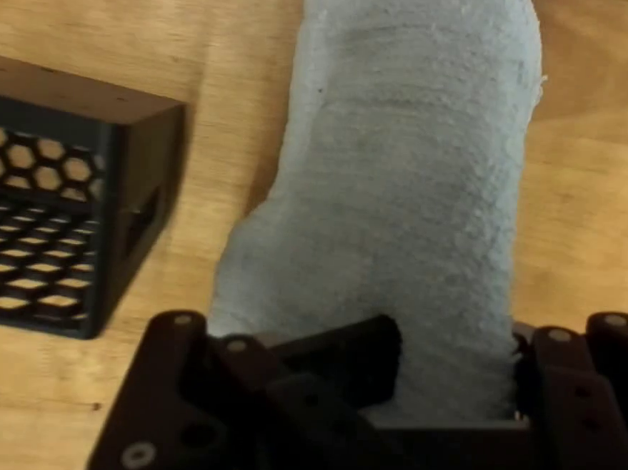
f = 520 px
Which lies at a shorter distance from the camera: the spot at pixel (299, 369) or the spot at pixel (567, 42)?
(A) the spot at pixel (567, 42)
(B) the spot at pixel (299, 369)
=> B
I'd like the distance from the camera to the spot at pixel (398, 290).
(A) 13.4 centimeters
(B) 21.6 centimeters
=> A
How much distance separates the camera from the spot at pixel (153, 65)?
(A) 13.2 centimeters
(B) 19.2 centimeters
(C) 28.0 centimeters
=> C
